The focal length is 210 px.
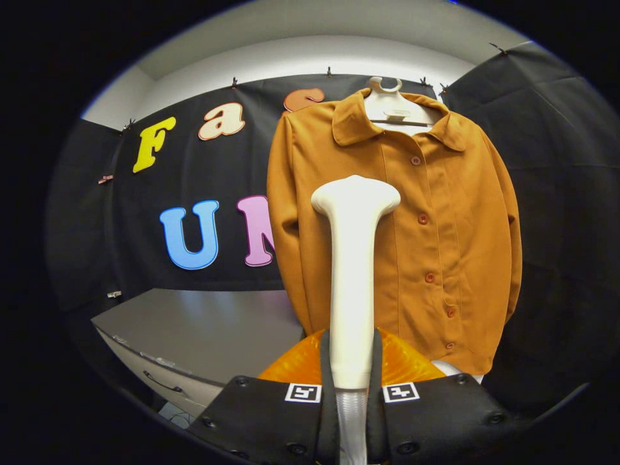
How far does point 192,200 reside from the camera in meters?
0.830

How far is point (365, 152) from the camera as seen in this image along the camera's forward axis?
282mm

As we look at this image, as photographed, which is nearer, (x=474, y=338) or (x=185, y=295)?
(x=474, y=338)

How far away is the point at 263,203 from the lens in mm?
852

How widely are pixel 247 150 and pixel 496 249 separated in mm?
951

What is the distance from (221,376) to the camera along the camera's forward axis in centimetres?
17.4

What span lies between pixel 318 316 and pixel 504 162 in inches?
35.69

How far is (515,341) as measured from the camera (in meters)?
0.390

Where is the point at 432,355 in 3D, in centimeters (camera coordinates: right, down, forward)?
(19.4, 24.2, 25.4)

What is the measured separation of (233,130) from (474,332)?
3.779 ft

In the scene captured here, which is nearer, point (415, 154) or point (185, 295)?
point (415, 154)

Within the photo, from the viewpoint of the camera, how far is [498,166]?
0.269m

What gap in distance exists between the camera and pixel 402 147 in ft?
0.880

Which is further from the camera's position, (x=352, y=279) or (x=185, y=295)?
(x=185, y=295)

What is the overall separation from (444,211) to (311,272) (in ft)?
0.723

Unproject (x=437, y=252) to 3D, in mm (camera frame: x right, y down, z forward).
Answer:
(184, 32, 267)

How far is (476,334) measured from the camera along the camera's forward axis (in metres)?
0.240

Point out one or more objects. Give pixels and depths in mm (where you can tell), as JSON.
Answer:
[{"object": "white hanger", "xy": [391, 106]}, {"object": "black cloth wall", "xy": [568, 213]}, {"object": "white garment steamer", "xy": [352, 270], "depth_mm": 134}, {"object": "mustard-brown buttoned shirt", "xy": [426, 232], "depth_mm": 270}]
